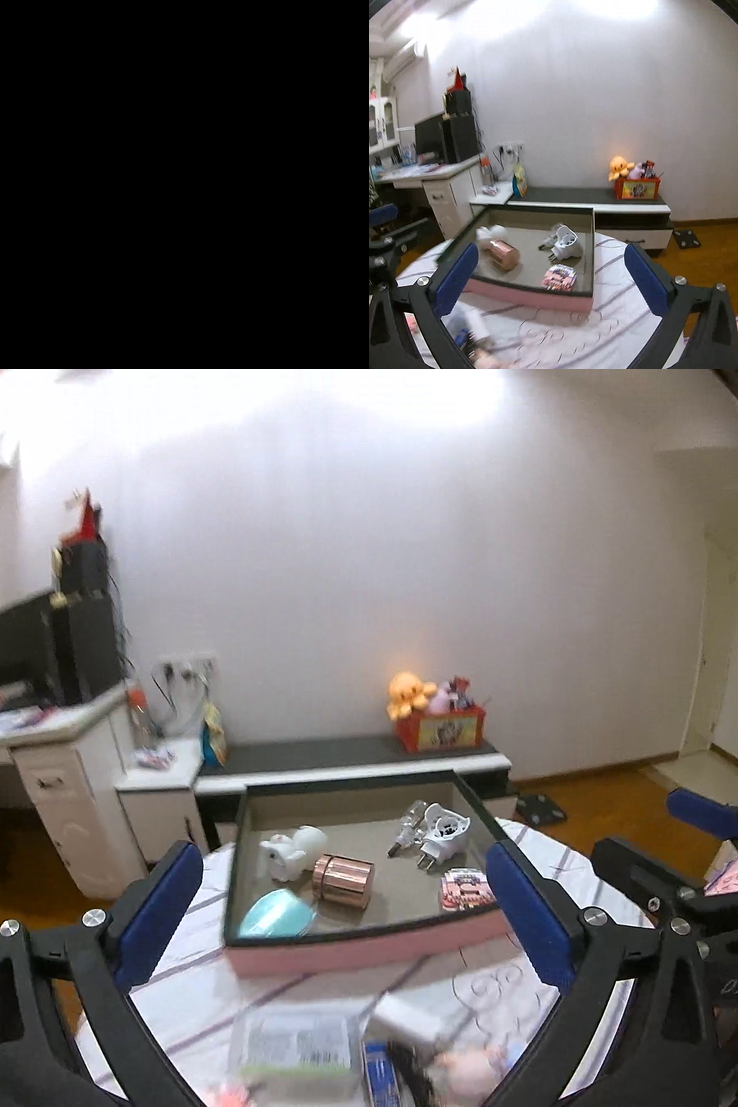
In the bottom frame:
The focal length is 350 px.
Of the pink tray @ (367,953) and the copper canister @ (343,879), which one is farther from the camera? copper canister
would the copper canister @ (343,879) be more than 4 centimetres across yes
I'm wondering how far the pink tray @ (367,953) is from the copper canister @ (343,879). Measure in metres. 0.075
